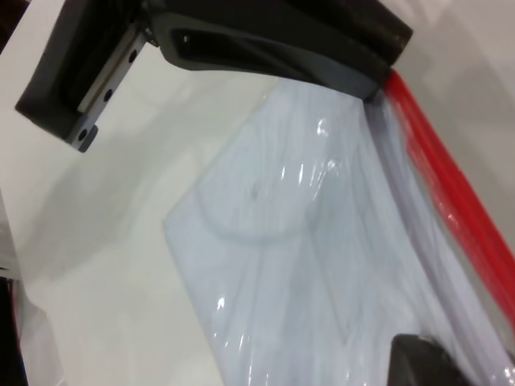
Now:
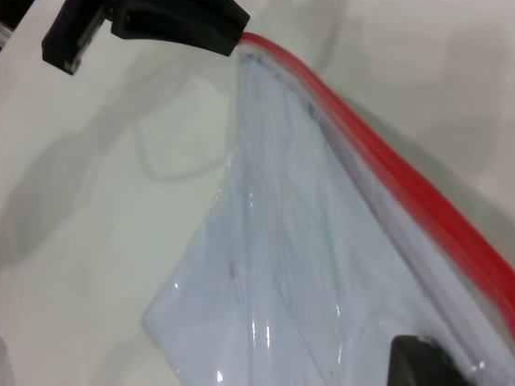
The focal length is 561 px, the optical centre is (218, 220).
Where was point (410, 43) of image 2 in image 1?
out of view
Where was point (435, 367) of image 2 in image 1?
on the gripper
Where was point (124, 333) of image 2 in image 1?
[176, 311]
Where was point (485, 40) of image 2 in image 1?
out of view
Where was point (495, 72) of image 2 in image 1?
out of view
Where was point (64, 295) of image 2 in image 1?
[108, 268]
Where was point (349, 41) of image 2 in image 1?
out of view
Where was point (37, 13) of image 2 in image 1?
out of view
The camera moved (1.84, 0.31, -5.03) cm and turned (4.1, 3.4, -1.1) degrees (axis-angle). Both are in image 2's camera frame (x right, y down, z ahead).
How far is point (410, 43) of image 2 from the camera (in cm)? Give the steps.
Match in image 1: out of view, so can't triangulate
Depth by eye ~ 33.6 cm
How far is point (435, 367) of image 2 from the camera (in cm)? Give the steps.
Match in image 1: it moves with the camera, so can't triangulate
Depth by eye ~ 10.6 cm
